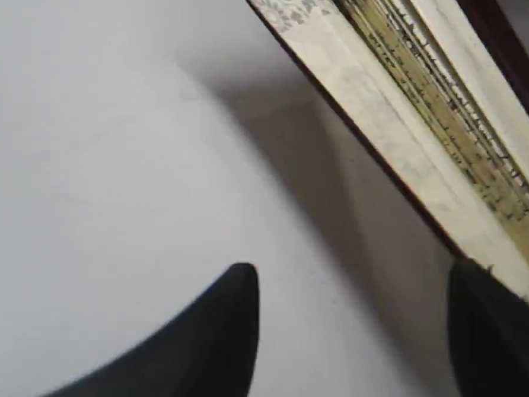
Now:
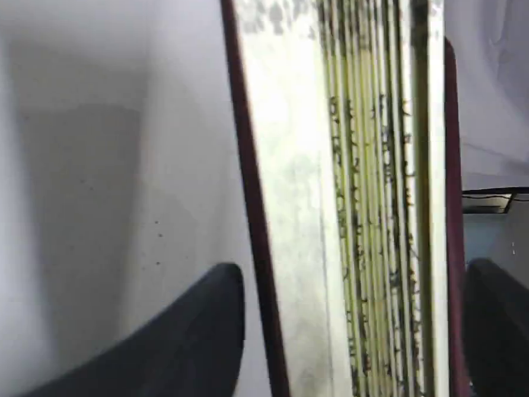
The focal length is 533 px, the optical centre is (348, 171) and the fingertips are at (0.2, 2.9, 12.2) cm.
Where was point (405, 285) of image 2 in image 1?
[458, 104]
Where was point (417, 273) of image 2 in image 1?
[460, 93]
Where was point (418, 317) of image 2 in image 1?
[475, 117]
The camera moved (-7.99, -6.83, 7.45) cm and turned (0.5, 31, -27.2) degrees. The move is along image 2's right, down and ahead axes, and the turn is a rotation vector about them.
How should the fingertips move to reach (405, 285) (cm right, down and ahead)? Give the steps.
Same point in image 1: (458, 104)
Lens distortion: small
Corrected for the turn = (458, 104) rotated by (-0.5, -31, 27.2) degrees = (191, 96)
Shift in x = 191 - 405 = -214 px
Pixels from centre = 191 - 348 = -157 px
Depth = (focal length × move right - pixels from centre × move ahead) / shift = (533 × (-7.99) - (-157) × 7.45) / (-214) = (-4258.67 - (-1169.65)) / (-214) = -3089.02 / (-214) = 14.4 cm
Right of the camera = (x - centre x) × depth / focal length = (405 - 348) × 14.4 / 533 = 1.5 cm
Down from the camera = (y - centre y) × depth / focal length = (285 - 171) × 14.4 / 533 = 3.1 cm
From the fingertips = (right, down, depth) - fingertips = (1.5, 3.1, 14.4) - (0.2, 2.9, 12.2) = (1.3, 0.2, 2.2) cm
Would closing now pinch that exact spot? no
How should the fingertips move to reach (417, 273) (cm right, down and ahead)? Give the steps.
Same point in image 1: (460, 93)
Lens distortion: small
Corrected for the turn = (460, 93) rotated by (-0.5, -31, 27.2) degrees = (198, 88)
Shift in x = 198 - 417 = -219 px
Pixels from centre = 198 - 348 = -150 px
Depth = (focal length × move right - pixels from centre × move ahead) / shift = (533 × (-7.99) - (-150) × 7.45) / (-219) = (-4258.67 - (-1117.5)) / (-219) = -3141.17 / (-219) = 14.3 cm
Right of the camera = (x - centre x) × depth / focal length = (417 - 348) × 14.3 / 533 = 1.9 cm
Down from the camera = (y - centre y) × depth / focal length = (273 - 171) × 14.3 / 533 = 2.7 cm
From the fingertips = (right, down, depth) - fingertips = (1.9, 2.7, 14.3) - (0.2, 2.9, 12.2) = (1.7, -0.2, 2.1) cm
Would closing now pinch that exact spot? no
